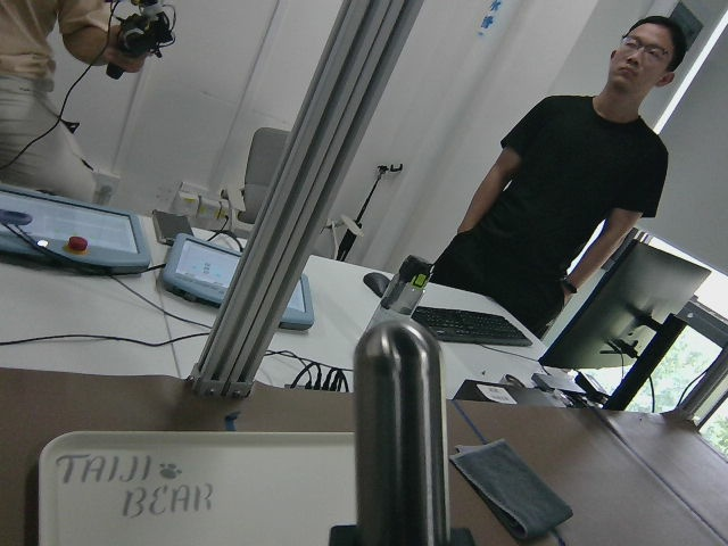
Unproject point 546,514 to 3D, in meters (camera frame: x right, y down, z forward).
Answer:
(0.214, 0.282, 0.623)

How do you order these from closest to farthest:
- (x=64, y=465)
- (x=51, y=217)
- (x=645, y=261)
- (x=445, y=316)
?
(x=64, y=465) → (x=51, y=217) → (x=645, y=261) → (x=445, y=316)

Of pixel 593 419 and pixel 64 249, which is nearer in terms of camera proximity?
pixel 64 249

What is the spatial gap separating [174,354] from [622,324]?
90.6 centimetres

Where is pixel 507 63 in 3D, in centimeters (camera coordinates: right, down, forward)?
(67.5, -100.4, 249.4)

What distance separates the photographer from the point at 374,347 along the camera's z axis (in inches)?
4.61

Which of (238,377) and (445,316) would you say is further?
(445,316)

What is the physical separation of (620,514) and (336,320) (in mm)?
530

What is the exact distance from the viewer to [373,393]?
114 millimetres

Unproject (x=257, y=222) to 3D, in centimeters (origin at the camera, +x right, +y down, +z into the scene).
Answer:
(-10.6, -5.3, 52.6)

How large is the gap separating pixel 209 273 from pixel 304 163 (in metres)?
0.451

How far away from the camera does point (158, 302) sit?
0.786 metres

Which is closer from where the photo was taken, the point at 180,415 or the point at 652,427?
the point at 180,415

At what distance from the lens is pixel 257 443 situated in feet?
1.670

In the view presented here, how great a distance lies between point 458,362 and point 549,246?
1.981ft

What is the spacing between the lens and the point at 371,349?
0.117m

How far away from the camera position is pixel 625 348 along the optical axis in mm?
1163

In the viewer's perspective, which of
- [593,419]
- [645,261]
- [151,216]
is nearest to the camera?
[593,419]

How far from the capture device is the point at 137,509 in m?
0.397

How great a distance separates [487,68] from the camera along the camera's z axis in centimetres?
257.8

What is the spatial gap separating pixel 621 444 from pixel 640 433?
102 mm

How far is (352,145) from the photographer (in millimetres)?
497
